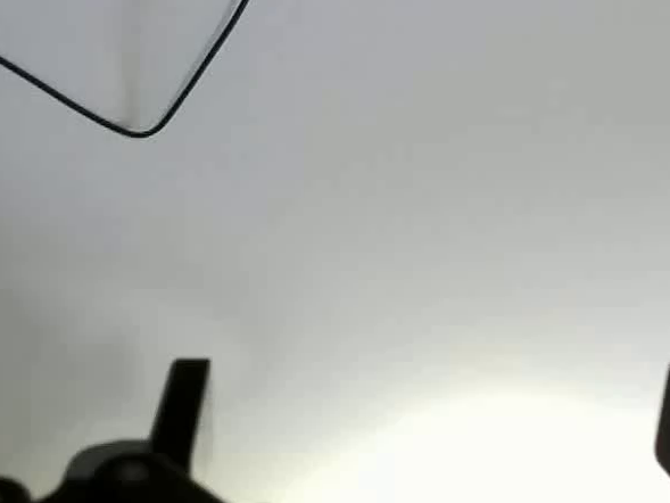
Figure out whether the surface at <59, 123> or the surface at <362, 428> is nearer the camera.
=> surface at <59, 123>
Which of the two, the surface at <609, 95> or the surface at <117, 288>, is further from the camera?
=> surface at <117, 288>
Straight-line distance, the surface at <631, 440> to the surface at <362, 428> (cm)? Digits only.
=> 20.0
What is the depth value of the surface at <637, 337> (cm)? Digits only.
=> 58.3
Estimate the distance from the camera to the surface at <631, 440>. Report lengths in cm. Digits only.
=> 63.3
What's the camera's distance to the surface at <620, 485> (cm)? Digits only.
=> 65.8
